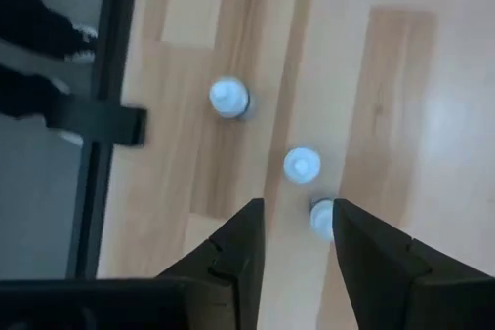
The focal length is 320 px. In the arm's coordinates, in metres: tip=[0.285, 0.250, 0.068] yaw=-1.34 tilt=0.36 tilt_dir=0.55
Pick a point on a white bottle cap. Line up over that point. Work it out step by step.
White bottle cap: pixel (322, 208)
Going straight down, the gripper lands at: (302, 185)
Error right in the picture ≈ 0.011 m
Error up in the picture ≈ -0.008 m
Picture right, in the arm's axes = (cos(yaw), sin(yaw)) = (cos(-1.34), sin(-1.34)) = (0.229, -0.973)
Picture up, in the arm's axes = (-sin(yaw), cos(yaw)) = (0.973, 0.229)
Move = error right · picture right + error up · picture up = 0.011 · (0.229, -0.973) + (-0.008) · (0.973, 0.229) = (-0.005, -0.013) m
Goal = tip + move = (0.285, 0.250) + (-0.005, -0.013) = (0.280, 0.237) m
Length of the move = √((-0.005)² + (-0.013)²) = 0.014 m
Lined up before moving (within 0.02 m)? 0.014 < 0.02, so yes
